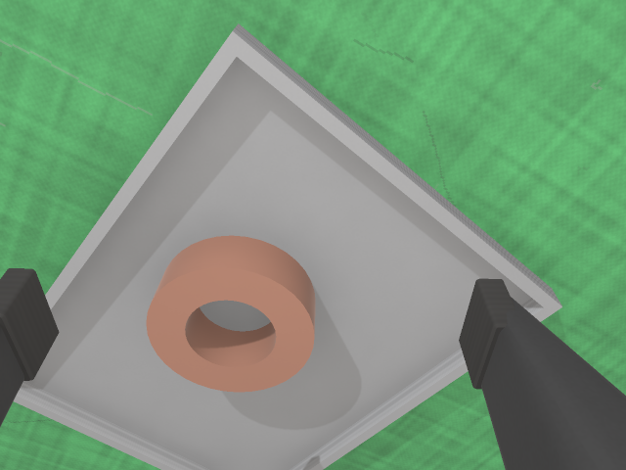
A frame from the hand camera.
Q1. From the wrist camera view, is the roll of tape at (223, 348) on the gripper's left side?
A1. yes

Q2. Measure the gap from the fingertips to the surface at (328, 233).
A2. 6.7 centimeters

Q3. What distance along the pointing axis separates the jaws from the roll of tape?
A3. 4.8 centimeters

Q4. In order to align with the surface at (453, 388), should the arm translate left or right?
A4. right

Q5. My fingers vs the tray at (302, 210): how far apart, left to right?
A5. right by 0.9 centimeters

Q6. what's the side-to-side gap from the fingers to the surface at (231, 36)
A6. left by 1.0 centimeters

